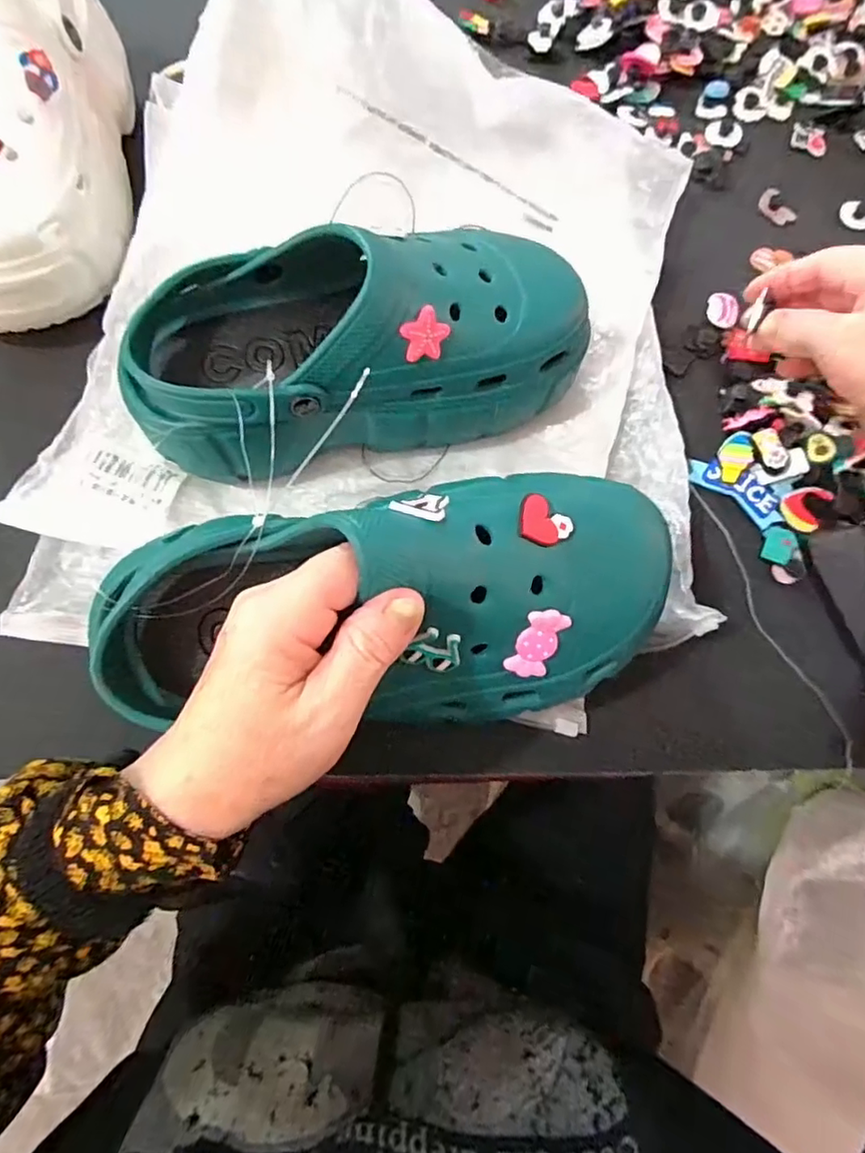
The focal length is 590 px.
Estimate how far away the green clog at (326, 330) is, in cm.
32.0
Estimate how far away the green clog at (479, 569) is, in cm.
27.2
